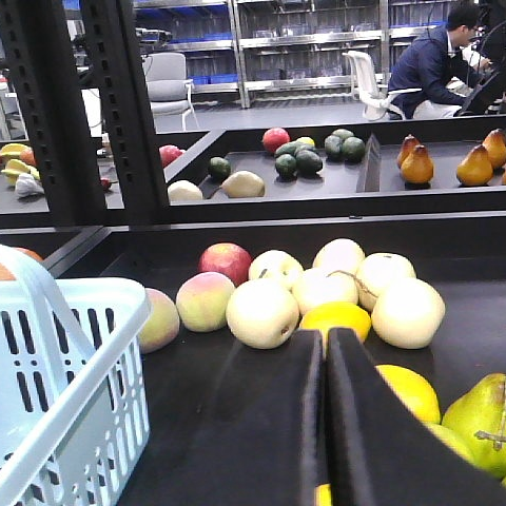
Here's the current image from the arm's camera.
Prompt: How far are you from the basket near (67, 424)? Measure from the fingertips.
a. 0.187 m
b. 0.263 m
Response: b. 0.263 m

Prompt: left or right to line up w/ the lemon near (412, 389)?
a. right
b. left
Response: a. right

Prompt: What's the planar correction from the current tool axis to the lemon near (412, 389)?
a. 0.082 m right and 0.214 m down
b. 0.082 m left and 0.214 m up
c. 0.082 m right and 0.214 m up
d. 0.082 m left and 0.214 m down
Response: a. 0.082 m right and 0.214 m down

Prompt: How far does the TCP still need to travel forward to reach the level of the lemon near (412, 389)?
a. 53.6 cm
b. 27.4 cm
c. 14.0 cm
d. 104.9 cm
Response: b. 27.4 cm

